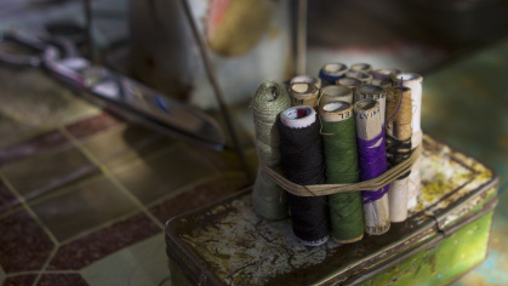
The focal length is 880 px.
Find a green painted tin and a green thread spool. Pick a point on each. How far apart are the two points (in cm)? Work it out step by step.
Green painted tin: pixel (324, 282), depth ≈ 34.4 cm
Green thread spool: pixel (342, 170), depth ≈ 35.1 cm
Difference in the image plane ≈ 4.4 cm
Depth difference = 35.1 - 34.4 = 0.7 cm
Total distance = sqrt(difference in the image plane^2 + depth difference^2) = sqrt(4.4^2 + 0.7^2) = 4.5 cm
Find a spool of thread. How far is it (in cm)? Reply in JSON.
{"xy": [398, 146], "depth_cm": 36.5}
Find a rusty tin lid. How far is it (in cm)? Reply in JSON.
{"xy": [303, 272], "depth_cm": 34.8}
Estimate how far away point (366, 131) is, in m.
0.35
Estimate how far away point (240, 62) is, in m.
0.53
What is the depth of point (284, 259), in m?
0.35
